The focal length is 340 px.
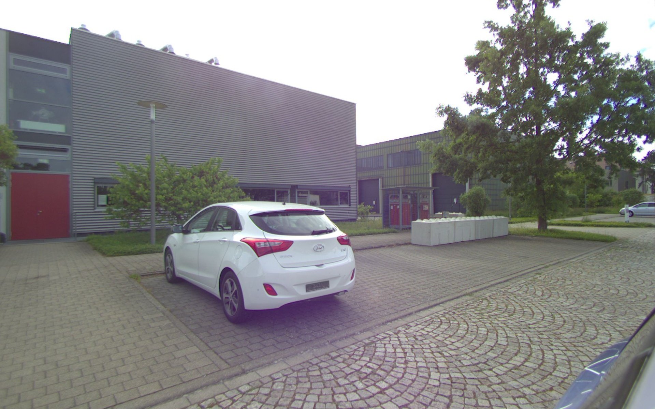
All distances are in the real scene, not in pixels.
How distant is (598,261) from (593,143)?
11.2 m

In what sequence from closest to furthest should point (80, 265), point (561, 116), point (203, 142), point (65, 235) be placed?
point (80, 265), point (561, 116), point (65, 235), point (203, 142)

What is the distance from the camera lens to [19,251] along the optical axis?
9.71 m

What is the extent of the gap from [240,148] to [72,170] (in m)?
7.79

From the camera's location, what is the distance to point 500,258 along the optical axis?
349 inches

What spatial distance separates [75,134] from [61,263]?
8891 mm

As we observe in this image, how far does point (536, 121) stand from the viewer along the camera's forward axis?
1372 centimetres

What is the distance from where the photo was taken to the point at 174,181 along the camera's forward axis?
13.8m

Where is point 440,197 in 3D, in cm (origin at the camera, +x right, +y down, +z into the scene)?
(1460, -36, 4205)

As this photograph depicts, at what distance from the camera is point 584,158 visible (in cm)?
1532

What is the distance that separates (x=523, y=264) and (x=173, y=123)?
52.0 ft

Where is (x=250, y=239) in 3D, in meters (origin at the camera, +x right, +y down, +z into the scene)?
(-0.87, 0.44, 4.06)

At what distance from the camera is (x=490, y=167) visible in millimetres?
14869

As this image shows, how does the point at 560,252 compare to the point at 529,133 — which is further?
the point at 529,133

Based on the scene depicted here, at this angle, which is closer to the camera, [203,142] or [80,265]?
[80,265]

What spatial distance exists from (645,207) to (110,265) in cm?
4696

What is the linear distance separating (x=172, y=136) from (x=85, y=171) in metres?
4.02

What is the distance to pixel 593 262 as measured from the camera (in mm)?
8505

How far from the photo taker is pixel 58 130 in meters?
14.2

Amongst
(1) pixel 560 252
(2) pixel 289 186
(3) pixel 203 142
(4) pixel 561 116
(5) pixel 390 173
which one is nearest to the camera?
(1) pixel 560 252

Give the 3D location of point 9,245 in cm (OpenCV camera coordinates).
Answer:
(-1021, 142, 1102)

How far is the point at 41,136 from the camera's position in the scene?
1361cm

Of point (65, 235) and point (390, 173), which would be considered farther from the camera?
point (390, 173)
